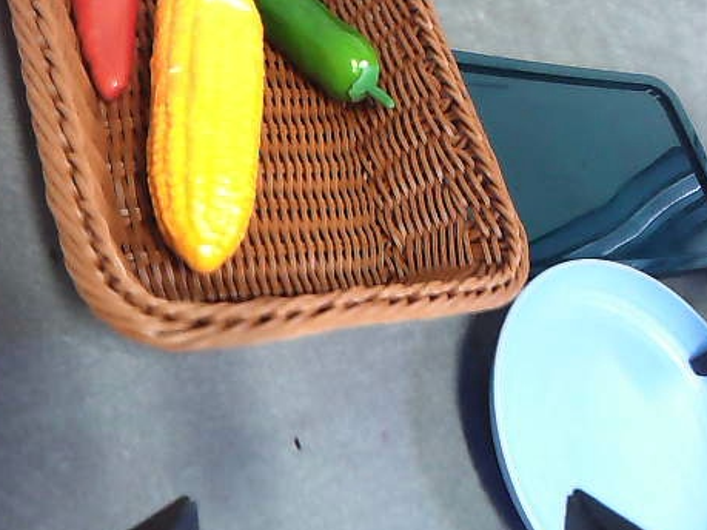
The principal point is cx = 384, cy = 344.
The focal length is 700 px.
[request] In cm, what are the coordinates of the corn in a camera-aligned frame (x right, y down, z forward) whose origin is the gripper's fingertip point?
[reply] (-7.1, -12.0, 15.3)
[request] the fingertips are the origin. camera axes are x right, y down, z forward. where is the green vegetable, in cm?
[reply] (-3.5, -18.0, 22.0)
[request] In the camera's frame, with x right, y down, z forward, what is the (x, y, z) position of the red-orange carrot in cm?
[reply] (-11.6, -13.3, 29.4)
